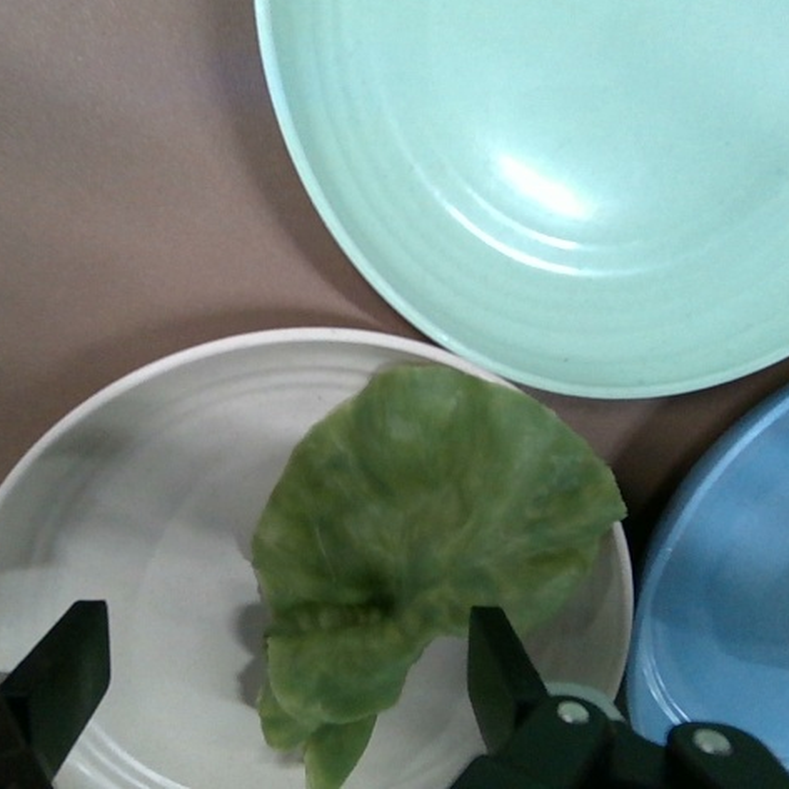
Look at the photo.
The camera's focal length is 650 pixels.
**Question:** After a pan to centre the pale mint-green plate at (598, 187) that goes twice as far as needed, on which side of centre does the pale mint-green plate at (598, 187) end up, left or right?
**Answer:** left

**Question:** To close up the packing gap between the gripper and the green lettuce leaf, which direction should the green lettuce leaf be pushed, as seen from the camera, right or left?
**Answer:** left

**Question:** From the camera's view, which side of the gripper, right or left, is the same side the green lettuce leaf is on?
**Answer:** right

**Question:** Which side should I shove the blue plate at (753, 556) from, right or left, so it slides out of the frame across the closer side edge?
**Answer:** left

